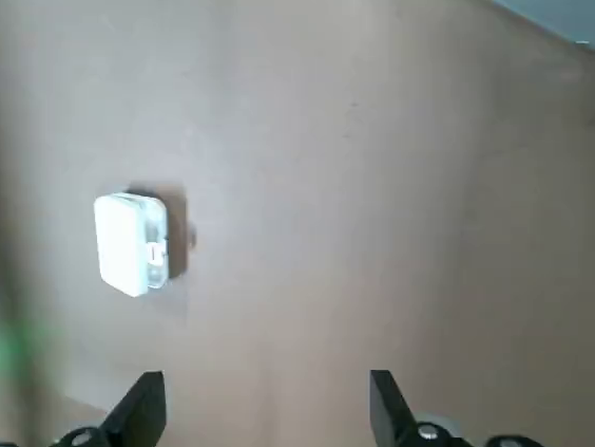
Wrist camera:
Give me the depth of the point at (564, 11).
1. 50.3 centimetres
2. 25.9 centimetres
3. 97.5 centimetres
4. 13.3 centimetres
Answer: 2
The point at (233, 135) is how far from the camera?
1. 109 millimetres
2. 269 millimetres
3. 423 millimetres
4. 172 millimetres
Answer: 3
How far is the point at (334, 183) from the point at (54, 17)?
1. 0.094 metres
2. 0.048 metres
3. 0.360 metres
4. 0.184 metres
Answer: 3
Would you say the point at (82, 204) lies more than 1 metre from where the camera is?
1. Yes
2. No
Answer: 2
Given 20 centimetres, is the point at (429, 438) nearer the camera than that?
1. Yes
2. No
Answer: 1
